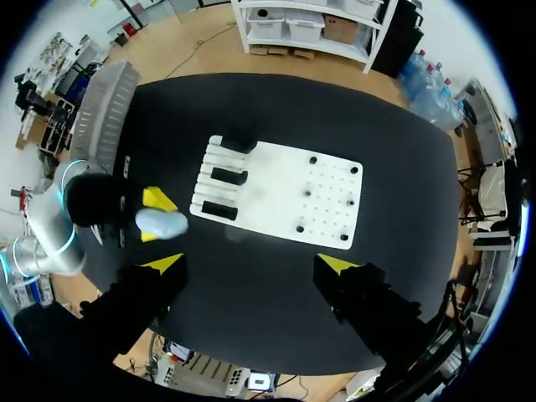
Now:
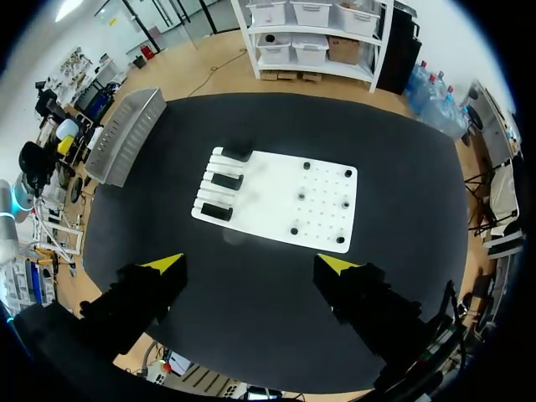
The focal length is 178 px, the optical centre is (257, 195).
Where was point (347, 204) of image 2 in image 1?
[352, 202]
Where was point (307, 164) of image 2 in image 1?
[314, 159]
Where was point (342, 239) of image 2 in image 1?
[345, 237]
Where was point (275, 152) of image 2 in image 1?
[279, 144]
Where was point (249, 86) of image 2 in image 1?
[240, 63]
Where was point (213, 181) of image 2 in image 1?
[212, 176]
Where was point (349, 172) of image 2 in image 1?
[355, 168]
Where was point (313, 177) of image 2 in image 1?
[319, 173]
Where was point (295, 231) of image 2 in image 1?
[300, 229]
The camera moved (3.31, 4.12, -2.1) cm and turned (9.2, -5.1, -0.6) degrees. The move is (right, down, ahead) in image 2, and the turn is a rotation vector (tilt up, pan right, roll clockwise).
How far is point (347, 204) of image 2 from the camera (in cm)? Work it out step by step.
Same point in image 1: (352, 202)
Lens distortion: too large to triangulate
Depth by eye: about 27.7 cm
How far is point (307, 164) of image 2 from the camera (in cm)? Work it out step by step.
Same point in image 1: (314, 159)
Lens distortion: small
Without the rotation = (314, 159) rotated by (-9.2, 5.1, 0.6) degrees = (331, 188)
Parallax in x = 331 - 307 = 24 px
Pixels from centre = 331 - 257 = 74 px
Depth = (focal length * move right - pixels from centre * move ahead) / parallax = (178 * 3.31 - 74 * (-2.1)) / 24 = (589.18 - (-155.4)) / 24 = 744.58 / 24 = 31.0 cm
